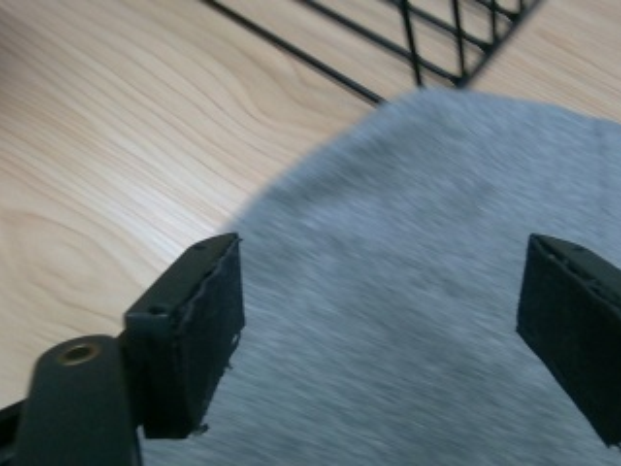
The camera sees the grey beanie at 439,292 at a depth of 141 millimeters.
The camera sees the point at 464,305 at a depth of 139 millimeters.
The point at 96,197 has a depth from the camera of 165 millimeters.
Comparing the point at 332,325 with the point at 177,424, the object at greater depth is the point at 332,325.
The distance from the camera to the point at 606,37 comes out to 208 millimeters.
